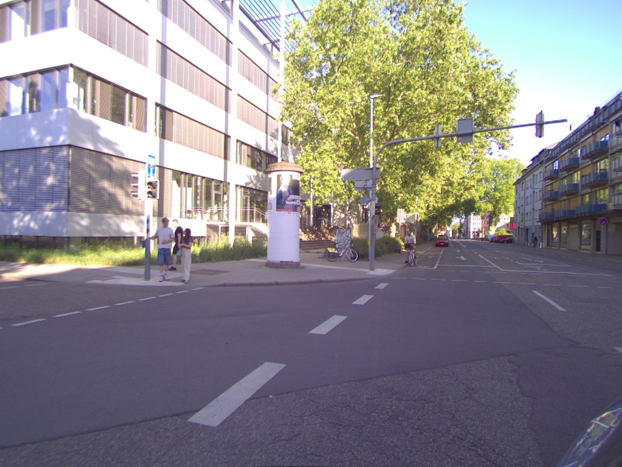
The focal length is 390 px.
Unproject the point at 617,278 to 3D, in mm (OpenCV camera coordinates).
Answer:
(10816, 1538, 14178)

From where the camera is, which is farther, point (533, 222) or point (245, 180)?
point (533, 222)

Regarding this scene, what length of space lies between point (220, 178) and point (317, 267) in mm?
16965

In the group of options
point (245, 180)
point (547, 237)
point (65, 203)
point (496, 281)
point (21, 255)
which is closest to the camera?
point (496, 281)

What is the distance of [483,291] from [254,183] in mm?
27648

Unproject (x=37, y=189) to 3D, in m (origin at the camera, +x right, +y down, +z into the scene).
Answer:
(-13.65, -2.09, 18.68)

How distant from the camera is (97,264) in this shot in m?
13.9

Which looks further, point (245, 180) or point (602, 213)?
point (602, 213)

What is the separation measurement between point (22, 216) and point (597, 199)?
47422 millimetres

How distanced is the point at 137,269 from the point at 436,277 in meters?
10.5

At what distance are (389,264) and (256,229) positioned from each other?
11.9 metres

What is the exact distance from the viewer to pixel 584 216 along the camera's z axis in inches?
1680

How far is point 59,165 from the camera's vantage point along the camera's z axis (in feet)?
59.6

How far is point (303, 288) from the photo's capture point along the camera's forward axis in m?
10.4

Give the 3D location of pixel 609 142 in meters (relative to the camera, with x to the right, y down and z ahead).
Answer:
(26.71, -7.87, 35.72)

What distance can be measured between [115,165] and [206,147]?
8.87 metres

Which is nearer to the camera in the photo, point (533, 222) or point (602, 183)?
point (602, 183)

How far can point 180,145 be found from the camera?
25548 millimetres

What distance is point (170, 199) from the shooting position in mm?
24782

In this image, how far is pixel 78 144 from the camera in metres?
18.4

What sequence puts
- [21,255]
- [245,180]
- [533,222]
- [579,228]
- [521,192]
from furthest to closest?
1. [521,192]
2. [533,222]
3. [579,228]
4. [245,180]
5. [21,255]

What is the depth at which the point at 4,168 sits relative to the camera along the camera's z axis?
19619 mm

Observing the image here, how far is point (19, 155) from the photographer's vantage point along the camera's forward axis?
19.2 m
